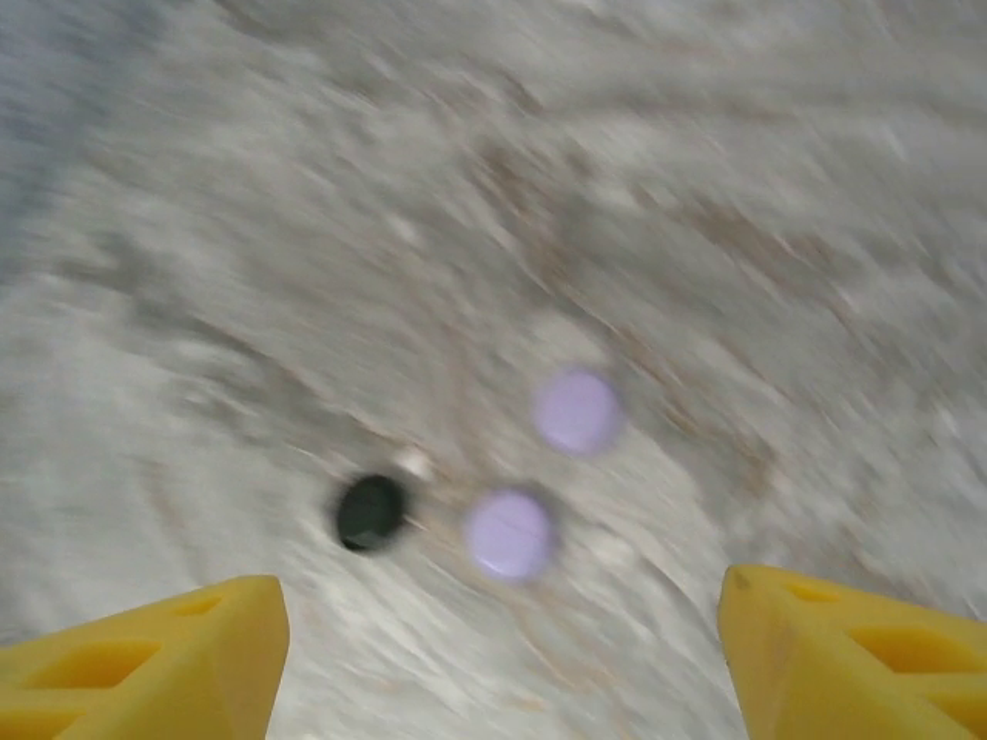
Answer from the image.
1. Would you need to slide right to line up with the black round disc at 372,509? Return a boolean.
False
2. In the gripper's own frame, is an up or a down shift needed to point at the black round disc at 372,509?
Down
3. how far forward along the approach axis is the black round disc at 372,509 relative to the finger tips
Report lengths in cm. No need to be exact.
Approximately 22 centimetres
